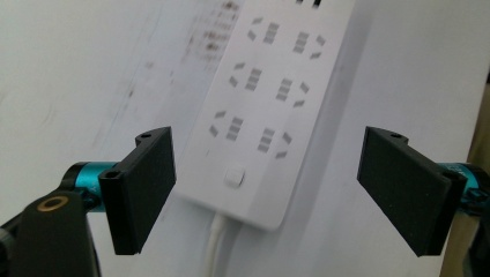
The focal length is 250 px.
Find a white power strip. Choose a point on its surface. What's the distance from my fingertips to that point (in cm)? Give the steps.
Where the fingertips would meet: at (266, 155), depth ≈ 11.4 cm
White power strip: at (240, 165), depth ≈ 18.5 cm
Ahead = object depth - fingertip depth = 18.5 - 11.4 = 7.1 cm
Right of the fingertips ≈ -1.3 cm
Down from the fingertips ≈ 1.2 cm
Total distance = √(ahead² + right² + down²) = √(7.1² + (-1.3)² + 1.2²) = 7.3 cm
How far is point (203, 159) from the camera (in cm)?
18.7
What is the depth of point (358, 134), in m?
0.215
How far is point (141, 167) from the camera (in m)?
0.079
